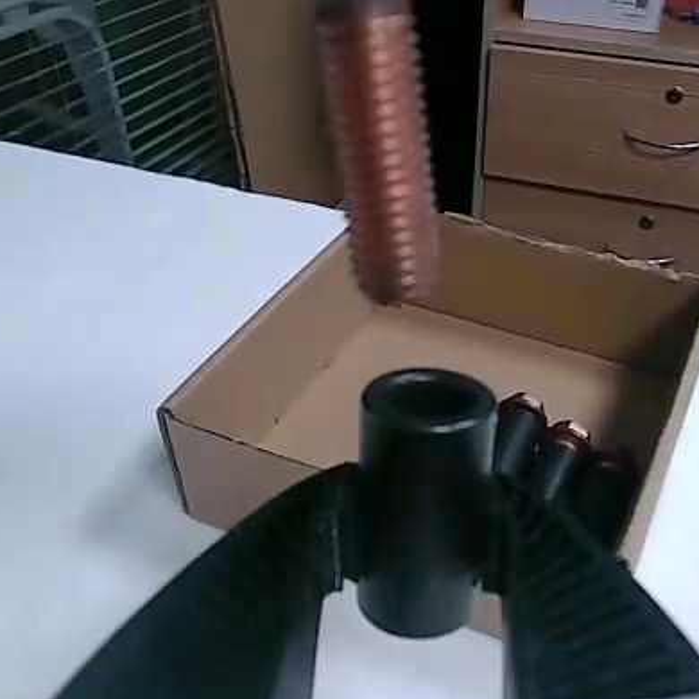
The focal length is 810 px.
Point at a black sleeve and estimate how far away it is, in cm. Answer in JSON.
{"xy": [427, 470], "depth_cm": 11.9}
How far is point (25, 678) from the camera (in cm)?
22.9
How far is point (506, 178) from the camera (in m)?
1.400
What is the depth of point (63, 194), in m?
0.470
